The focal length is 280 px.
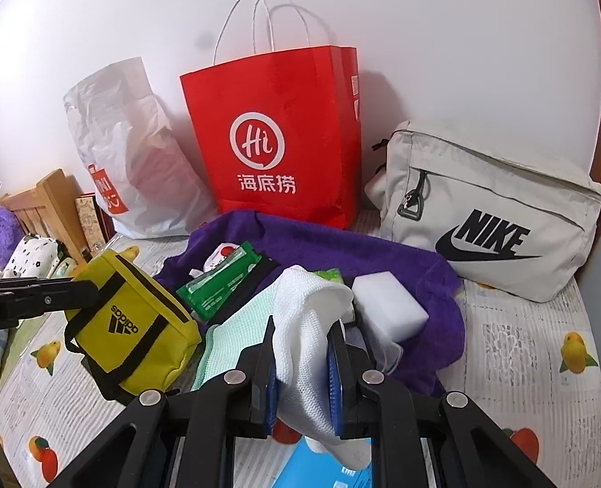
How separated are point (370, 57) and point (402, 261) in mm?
307

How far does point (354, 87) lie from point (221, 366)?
36.3cm

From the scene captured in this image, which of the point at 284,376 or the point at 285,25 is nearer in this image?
the point at 284,376

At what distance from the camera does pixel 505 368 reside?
217mm

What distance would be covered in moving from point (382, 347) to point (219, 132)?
346 millimetres

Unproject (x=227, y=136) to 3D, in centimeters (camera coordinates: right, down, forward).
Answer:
(-10.3, -15.2, 36.1)

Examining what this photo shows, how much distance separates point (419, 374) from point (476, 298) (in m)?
0.161

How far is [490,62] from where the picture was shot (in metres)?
0.277

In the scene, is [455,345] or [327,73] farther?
[327,73]

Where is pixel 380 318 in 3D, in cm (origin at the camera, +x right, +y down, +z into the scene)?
(8.0, 7.4, 26.0)

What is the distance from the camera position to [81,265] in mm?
778

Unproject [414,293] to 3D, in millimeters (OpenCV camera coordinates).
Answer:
(131, 56, 294)

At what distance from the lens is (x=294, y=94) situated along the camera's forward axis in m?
0.292

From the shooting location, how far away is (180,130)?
502 millimetres

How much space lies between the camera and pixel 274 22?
0.337 metres

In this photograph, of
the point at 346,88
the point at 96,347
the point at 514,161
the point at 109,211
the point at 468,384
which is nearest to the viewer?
the point at 96,347

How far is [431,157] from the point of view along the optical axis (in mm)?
301

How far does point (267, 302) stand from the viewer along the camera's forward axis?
14.2 centimetres

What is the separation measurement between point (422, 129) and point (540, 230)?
0.195m

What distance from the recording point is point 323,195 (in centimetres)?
36.7

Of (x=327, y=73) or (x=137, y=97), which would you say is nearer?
(x=327, y=73)

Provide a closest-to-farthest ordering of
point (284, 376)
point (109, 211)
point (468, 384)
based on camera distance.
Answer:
point (284, 376) → point (468, 384) → point (109, 211)

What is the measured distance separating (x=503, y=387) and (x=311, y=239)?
0.317m
